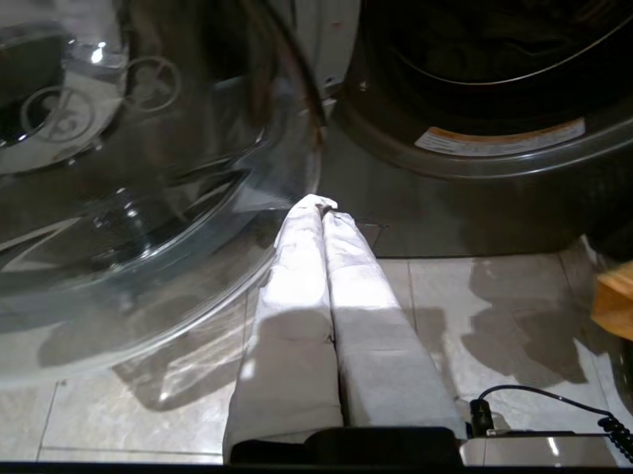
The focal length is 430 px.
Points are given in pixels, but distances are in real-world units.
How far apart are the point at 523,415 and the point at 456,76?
60.9cm

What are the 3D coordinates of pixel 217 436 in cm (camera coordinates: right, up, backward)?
(-17.0, -34.3, -71.3)

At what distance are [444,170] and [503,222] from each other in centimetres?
21.8

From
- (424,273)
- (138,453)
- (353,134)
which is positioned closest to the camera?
(353,134)

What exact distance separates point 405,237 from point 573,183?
0.931ft

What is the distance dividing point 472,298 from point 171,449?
631mm

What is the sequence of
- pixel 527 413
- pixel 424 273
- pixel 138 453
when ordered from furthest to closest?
pixel 424 273
pixel 527 413
pixel 138 453

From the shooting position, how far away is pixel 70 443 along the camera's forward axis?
0.681 m

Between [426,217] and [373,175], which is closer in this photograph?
[373,175]

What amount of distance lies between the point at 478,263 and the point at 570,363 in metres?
0.247

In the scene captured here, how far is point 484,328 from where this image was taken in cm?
85.5

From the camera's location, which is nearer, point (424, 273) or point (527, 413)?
point (527, 413)

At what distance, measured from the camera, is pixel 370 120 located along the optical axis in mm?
601

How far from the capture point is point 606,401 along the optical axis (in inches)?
31.91

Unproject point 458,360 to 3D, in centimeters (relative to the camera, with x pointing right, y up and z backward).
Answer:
(26.3, -23.2, -81.7)

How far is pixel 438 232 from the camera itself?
0.824 meters

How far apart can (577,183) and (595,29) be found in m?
0.228

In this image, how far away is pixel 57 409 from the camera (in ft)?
2.316

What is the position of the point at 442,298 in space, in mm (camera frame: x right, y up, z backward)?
(250, -124, -878)

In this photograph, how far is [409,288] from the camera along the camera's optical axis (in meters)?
0.883

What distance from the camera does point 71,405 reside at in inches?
27.98

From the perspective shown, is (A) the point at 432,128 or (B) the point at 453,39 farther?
(B) the point at 453,39

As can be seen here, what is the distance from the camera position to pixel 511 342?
0.847 meters
